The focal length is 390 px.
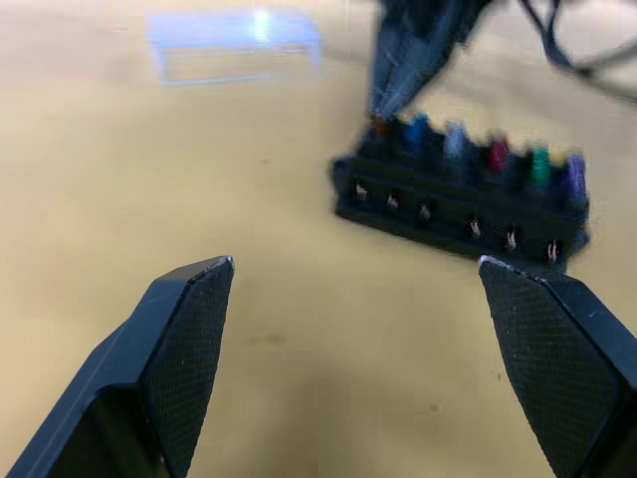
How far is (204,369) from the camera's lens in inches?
3.24

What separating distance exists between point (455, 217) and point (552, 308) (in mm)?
95

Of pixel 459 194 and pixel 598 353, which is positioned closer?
pixel 598 353

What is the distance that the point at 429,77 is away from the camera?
0.160 meters

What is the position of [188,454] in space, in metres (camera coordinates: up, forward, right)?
(-0.041, 0.074, -0.025)

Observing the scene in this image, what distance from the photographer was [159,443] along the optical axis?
0.063m

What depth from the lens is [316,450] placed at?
0.091 metres

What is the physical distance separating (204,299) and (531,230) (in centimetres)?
13.3

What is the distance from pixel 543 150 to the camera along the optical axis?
6.56 inches

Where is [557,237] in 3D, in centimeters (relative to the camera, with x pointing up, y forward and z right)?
(0.0, 15.3, 9.5)

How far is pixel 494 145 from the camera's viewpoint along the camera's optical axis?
0.541ft

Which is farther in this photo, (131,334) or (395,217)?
(395,217)

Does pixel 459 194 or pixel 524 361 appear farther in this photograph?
pixel 459 194

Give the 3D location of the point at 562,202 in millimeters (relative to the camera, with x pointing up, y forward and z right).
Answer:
(14, 153, 97)

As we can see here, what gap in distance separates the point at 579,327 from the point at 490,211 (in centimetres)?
9.8

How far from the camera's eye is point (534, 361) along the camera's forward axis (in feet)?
0.257

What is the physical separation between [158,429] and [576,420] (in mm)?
70

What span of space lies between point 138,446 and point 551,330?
7.5cm

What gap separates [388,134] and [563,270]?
91 millimetres

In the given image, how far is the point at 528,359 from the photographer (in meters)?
0.081

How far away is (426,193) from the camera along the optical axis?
0.160m
